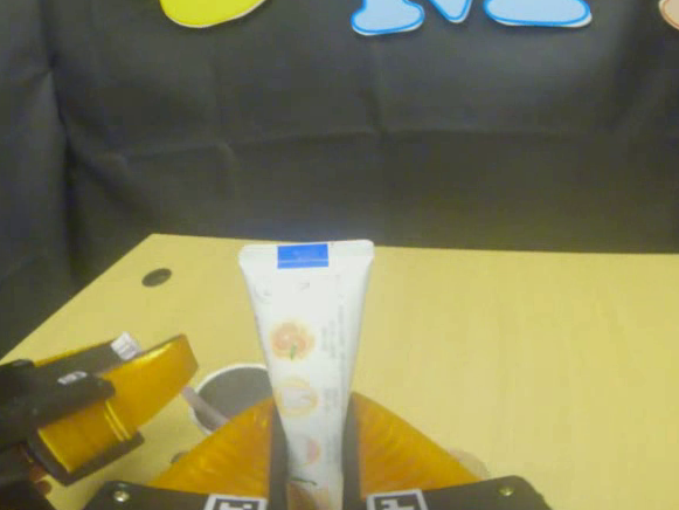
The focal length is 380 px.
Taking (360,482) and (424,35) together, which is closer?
(360,482)

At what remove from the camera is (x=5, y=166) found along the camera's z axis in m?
0.625

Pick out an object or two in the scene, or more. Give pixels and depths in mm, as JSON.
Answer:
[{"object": "toothpaste", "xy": [306, 332], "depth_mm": 105}]

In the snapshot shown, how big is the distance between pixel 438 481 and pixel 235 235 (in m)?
0.775

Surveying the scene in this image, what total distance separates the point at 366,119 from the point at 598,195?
404 mm

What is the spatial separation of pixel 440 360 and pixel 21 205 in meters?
1.004

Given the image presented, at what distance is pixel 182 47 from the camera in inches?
23.15

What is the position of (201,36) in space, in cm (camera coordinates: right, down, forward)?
(-25.7, -47.4, 57.0)

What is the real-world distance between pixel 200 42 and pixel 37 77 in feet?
1.770

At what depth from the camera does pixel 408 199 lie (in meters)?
0.627

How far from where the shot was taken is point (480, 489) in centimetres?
6.9

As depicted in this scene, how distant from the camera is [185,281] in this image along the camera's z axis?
1.875ft

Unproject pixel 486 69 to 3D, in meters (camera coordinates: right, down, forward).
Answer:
(0.222, -0.302, 0.456)

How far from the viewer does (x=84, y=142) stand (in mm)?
772

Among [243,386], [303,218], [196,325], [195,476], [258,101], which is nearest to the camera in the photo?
[195,476]

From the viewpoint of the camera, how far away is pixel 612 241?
1.636 ft

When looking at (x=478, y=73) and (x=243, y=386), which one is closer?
(x=243, y=386)

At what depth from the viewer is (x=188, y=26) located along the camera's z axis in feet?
1.839
